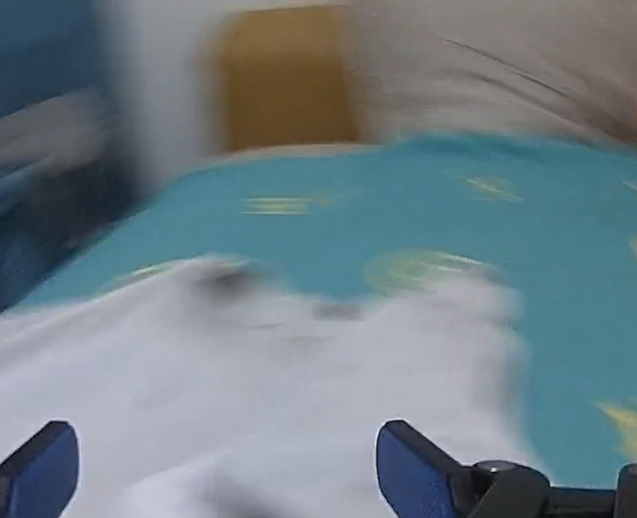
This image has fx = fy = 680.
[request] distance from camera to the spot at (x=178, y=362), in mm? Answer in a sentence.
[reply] The depth of the spot at (x=178, y=362) is 354mm.
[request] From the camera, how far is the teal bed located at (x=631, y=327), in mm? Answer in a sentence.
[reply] The teal bed located at (x=631, y=327) sits 393mm from the camera.
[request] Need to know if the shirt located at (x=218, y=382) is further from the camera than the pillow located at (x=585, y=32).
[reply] no
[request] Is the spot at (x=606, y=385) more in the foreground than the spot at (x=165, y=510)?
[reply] no
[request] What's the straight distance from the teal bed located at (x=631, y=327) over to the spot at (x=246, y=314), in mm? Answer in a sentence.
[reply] As the crow flies, the teal bed located at (x=631, y=327) to the spot at (x=246, y=314) is 237mm.
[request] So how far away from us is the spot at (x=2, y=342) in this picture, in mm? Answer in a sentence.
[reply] Along the camera's viewing axis, the spot at (x=2, y=342) is 370mm out.
